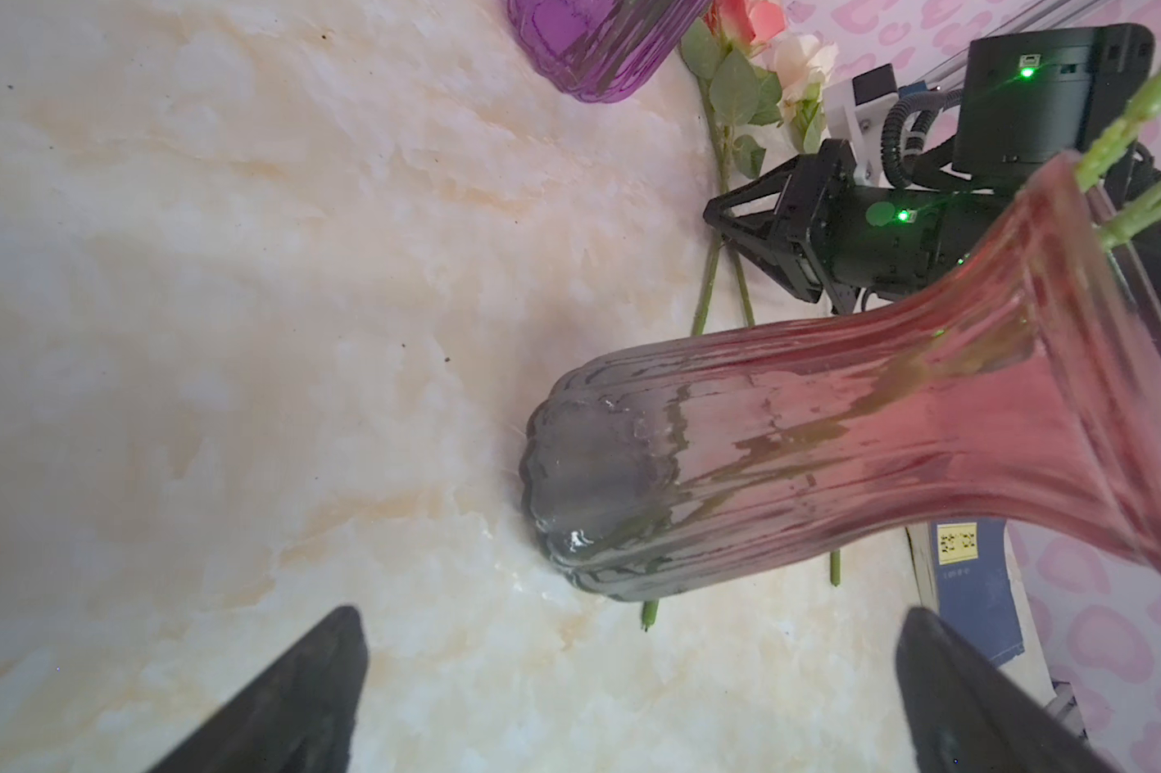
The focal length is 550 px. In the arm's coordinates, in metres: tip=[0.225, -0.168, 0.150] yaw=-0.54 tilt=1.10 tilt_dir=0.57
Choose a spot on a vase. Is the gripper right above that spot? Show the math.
Vase: pixel (725, 453)
Going straight down, the gripper lands at: (346, 633)
Offset right in the image ≈ 0.073 m
Offset up in the image ≈ 0.049 m
Image right, in the arm's axes = (cos(yaw), sin(yaw)) = (cos(-0.54), sin(-0.54)) = (0.858, -0.514)
Image up, in the arm's axes = (-sin(yaw), cos(yaw)) = (0.514, 0.858)
Move = offset right * image right + offset up * image up = 0.073 * (0.858, -0.514) + 0.049 * (0.514, 0.858) = (0.088, 0.005) m
Goal = tip + move = (0.225, -0.168) + (0.088, 0.005) = (0.313, -0.163) m
Distance to move = sqrt(0.088^2 + 0.005^2) = 0.088 m
Lined up (within 0.02 m)? 0.088 >= 0.02, so no
